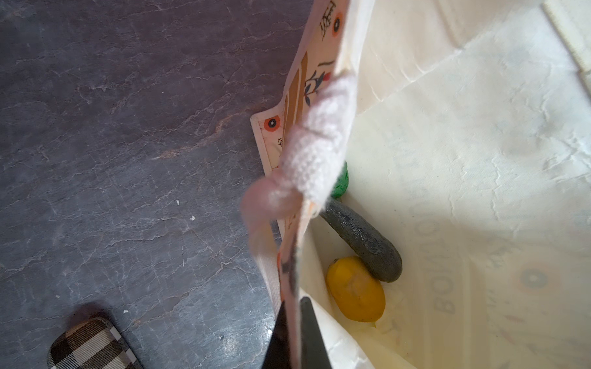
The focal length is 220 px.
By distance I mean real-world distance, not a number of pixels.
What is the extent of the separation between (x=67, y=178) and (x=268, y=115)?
0.279 metres

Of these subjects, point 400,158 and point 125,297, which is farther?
point 125,297

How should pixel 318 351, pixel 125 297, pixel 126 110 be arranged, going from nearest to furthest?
pixel 318 351 < pixel 125 297 < pixel 126 110

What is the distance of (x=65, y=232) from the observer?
0.935 feet

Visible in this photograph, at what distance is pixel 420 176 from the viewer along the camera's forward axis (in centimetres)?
25.6

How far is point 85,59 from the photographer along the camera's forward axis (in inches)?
12.17

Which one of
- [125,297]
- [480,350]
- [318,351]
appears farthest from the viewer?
[125,297]

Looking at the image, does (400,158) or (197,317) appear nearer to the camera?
(400,158)

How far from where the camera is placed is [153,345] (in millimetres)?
286

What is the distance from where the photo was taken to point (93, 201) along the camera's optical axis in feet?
0.961

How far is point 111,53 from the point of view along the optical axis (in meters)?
0.315

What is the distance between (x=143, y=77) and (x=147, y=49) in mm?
40

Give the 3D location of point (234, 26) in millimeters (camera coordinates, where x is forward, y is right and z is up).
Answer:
(343, -95, 230)

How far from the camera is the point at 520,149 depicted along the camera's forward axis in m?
0.192

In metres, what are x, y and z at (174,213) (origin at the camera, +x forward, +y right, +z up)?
(0.305, -0.167, -0.038)

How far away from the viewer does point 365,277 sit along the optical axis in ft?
0.898

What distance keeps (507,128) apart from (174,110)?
1.263ft

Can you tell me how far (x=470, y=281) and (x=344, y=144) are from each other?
10.26 inches

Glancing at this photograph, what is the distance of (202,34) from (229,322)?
39.5 cm

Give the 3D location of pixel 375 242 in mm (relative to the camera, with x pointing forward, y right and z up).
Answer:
(272, 99, -66)

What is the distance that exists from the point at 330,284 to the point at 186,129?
0.928ft

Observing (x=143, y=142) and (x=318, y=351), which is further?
(x=143, y=142)

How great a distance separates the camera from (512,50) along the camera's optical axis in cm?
16.1
